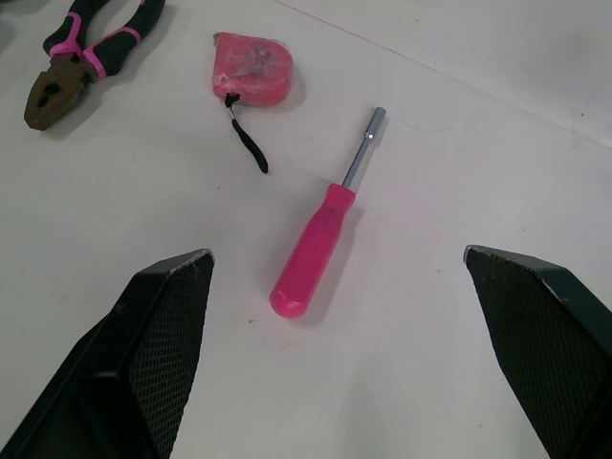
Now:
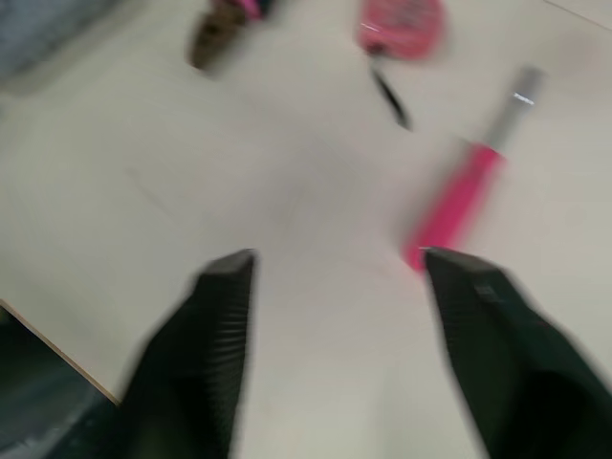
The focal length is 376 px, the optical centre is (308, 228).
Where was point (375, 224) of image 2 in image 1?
[242, 273]
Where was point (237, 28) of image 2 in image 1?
[83, 85]
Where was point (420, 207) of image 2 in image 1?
[285, 251]
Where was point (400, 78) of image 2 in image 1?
[256, 126]
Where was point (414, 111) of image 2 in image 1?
[273, 156]
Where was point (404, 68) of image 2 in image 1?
[261, 115]
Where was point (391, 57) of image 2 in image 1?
[247, 106]
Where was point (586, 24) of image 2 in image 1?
[419, 67]
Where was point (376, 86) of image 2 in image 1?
[236, 134]
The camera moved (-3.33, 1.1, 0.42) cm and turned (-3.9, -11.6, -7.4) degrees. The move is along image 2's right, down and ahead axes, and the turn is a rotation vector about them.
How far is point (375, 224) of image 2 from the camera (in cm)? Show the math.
In image 1: (242, 273)
Lens distortion: small
Corrected for the turn = (242, 273) rotated by (3.9, 11.6, 7.4) degrees = (315, 243)
Shift in x = 315 - 375 = -60 px
Pixels from centre = 315 - 308 = 7 px
Depth = (focal length * move right - pixels from centre * move ahead) / shift = (376 * (-3.33) - 7 * 0.42) / (-60) = (-1252.08 - 2.94) / (-60) = -1255.02 / (-60) = 20.9 cm
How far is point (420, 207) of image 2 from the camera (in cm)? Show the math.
In image 1: (285, 251)
Lens distortion: small
Corrected for the turn = (285, 251) rotated by (3.9, 11.6, 7.4) degrees = (360, 227)
Shift in x = 360 - 420 = -60 px
Pixels from centre = 360 - 308 = 52 px
Depth = (focal length * move right - pixels from centre * move ahead) / shift = (376 * (-3.33) - 52 * 0.42) / (-60) = (-1252.08 - 21.84) / (-60) = -1273.92 / (-60) = 21.2 cm
